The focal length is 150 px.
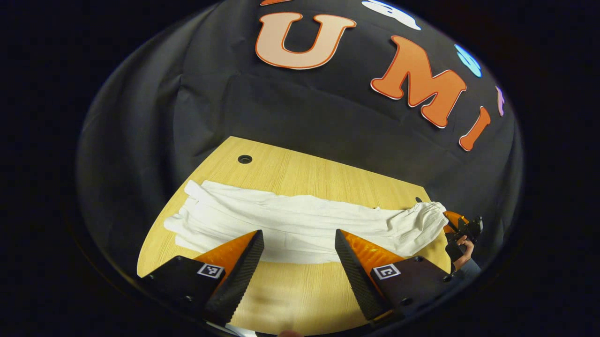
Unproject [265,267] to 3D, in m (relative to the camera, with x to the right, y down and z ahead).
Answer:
(-0.077, 0.251, 0.264)

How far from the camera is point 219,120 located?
55.6cm

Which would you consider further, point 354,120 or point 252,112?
point 252,112

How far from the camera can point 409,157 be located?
1.751 feet

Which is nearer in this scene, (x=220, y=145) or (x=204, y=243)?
(x=204, y=243)

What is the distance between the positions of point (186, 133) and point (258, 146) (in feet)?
1.152

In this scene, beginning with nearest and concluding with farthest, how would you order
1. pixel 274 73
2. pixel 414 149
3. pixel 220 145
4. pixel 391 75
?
1. pixel 391 75
2. pixel 274 73
3. pixel 414 149
4. pixel 220 145

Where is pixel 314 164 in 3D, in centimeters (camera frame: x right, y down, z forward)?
(6.5, -3.1, 65.5)

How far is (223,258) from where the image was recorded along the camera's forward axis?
7.9 centimetres

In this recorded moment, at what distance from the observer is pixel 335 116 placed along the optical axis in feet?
1.629

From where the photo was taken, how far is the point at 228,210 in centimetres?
36.2

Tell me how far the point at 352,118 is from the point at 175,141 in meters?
0.730

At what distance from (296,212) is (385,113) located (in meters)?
0.477

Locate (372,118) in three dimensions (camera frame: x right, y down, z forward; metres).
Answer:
(0.260, -0.210, 0.452)

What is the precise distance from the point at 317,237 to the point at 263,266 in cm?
16.8

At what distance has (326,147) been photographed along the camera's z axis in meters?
0.630

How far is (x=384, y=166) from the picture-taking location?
627 millimetres

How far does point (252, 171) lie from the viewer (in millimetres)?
525

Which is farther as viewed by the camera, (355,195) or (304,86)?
(355,195)

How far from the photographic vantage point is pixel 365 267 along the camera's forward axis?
0.070m

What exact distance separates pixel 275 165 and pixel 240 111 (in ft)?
1.039

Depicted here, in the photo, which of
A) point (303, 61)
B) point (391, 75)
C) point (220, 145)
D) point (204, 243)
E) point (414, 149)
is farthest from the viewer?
point (220, 145)

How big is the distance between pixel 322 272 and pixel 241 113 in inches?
27.91
